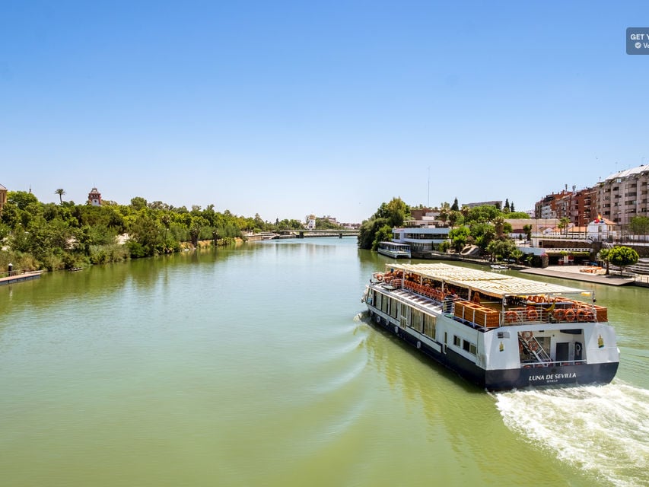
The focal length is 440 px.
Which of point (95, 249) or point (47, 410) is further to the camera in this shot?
point (95, 249)

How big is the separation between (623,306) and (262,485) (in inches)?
1252

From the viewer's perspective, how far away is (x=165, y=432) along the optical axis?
1368 centimetres

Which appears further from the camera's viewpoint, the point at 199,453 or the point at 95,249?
the point at 95,249

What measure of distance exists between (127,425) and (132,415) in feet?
2.25

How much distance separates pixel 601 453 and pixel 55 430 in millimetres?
15928

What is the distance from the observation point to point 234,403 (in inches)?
615

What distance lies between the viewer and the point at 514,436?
12966 millimetres

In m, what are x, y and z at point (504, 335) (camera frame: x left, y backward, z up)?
(-6.17, -15.06, -3.15)

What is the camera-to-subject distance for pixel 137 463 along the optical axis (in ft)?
39.6

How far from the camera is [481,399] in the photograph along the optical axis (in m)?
15.1

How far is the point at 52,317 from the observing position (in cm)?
2940

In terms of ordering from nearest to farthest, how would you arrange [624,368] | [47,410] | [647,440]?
[647,440] < [47,410] < [624,368]

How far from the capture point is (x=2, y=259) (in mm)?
47752

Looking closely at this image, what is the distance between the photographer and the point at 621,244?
192 feet

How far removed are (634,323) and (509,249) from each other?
38.0m

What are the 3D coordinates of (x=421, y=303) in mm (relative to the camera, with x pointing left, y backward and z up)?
(-4742, -21375, -2910)

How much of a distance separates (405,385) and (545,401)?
4.95 m

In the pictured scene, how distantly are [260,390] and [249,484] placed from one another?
18.7ft

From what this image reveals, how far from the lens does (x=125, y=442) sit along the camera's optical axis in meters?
13.2

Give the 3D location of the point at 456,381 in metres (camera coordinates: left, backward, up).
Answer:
(-5.10, -16.92, -5.32)

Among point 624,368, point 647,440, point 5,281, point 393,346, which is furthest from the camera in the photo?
point 5,281

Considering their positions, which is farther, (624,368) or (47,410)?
(624,368)
